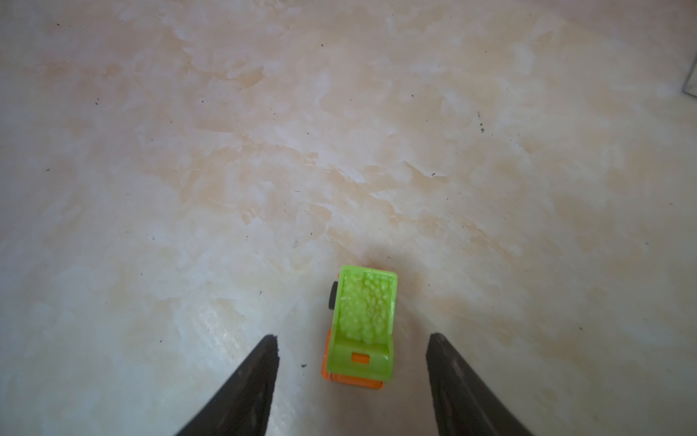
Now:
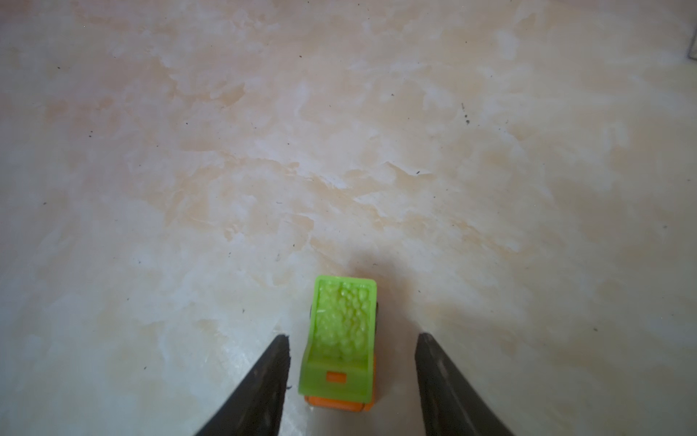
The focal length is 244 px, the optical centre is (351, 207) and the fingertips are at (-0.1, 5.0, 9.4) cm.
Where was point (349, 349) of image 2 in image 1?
[370, 333]
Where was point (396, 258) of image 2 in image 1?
[409, 253]
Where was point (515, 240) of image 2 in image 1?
[518, 245]
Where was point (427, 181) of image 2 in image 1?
[441, 183]
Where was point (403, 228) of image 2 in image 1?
[417, 226]
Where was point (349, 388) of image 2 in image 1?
[371, 368]
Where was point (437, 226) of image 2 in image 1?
[449, 226]
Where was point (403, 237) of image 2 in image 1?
[416, 234]
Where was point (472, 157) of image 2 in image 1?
[484, 164]
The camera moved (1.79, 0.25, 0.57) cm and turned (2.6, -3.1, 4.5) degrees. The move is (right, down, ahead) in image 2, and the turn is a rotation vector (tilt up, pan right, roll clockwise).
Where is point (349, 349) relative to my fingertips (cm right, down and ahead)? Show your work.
In image 1: (370, 333)
Lens distortion: small
Without the rotation = (370, 333) rotated by (-2.6, 3.1, -4.5) degrees = (395, 346)
Disparity in x = 395 - 349 = 46 px
Pixels from centre = 395 - 351 = 44 px
Depth = (focal length * move right - pixels from centre * move ahead) / disparity = (244 * 1.79 - 44 * 0.57) / 46 = (436.76 - 25.08) / 46 = 411.68 / 46 = 8.9 cm
Right of the camera ~ -0.1 cm
Down from the camera ~ 4.9 cm
From the fingertips = (right, down, depth) - fingertips = (-0.1, 4.9, 8.9) - (-0.1, 5.0, 9.4) = (0.0, -0.1, -0.5) cm
Is that point where the fingertips would close? yes
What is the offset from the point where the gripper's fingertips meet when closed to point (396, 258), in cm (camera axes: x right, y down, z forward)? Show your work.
In image 1: (409, 253)
Lens distortion: small
Without the rotation = (409, 253) rotated by (-2.6, 3.1, -4.5) degrees = (428, 260)
Disparity in x = 428 - 396 = 32 px
Pixels from centre = 428 - 351 = 77 px
Depth = (focal length * move right - pixels from centre * move ahead) / disparity = (244 * 1.79 - 77 * 0.57) / 32 = (436.76 - 43.89) / 32 = 392.87 / 32 = 12.3 cm
Right of the camera ~ 2.3 cm
Down from the camera ~ 2.4 cm
From the fingertips = (right, down, depth) - fingertips = (2.3, 2.4, 12.3) - (-0.1, 5.0, 9.4) = (2.4, -2.6, 2.9) cm
Is that point where the fingertips would close? no
